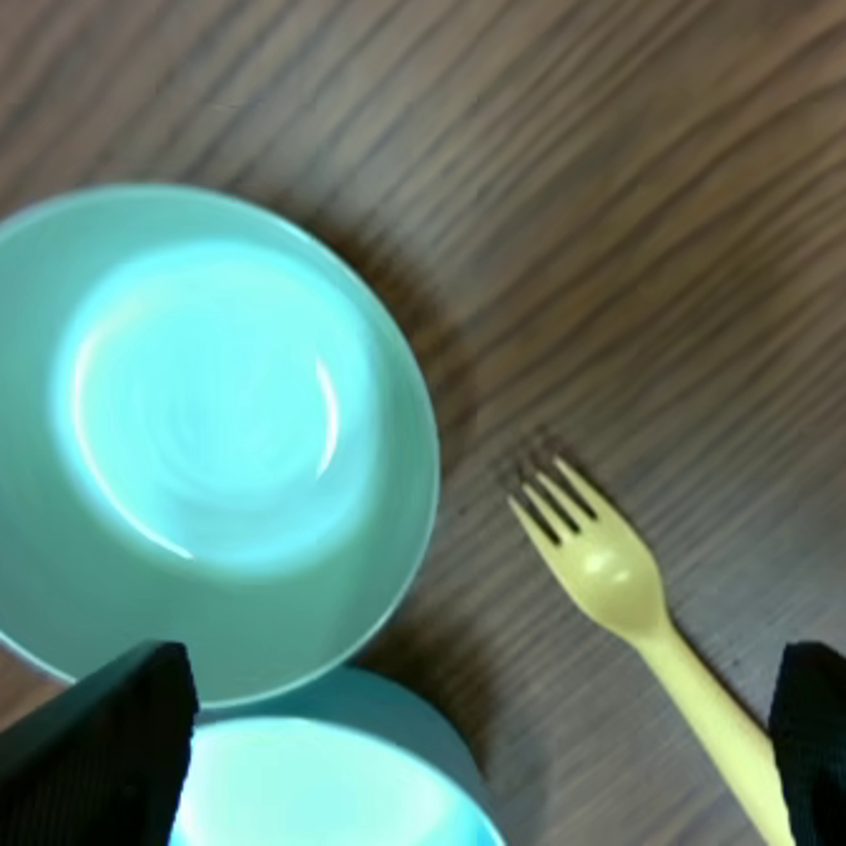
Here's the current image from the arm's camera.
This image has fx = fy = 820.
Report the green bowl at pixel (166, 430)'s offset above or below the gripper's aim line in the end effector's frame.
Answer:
down 3.1 cm
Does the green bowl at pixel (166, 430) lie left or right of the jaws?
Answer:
left
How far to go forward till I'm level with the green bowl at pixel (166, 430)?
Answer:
12.5 cm
